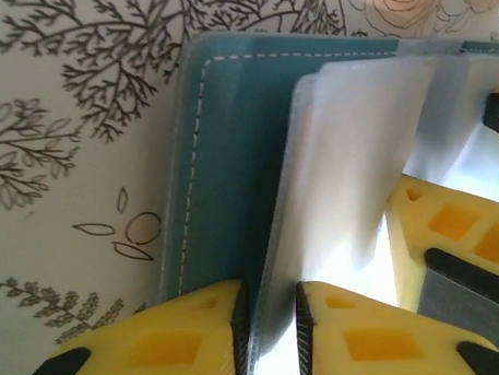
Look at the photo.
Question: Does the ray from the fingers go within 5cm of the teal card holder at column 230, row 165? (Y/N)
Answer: Y

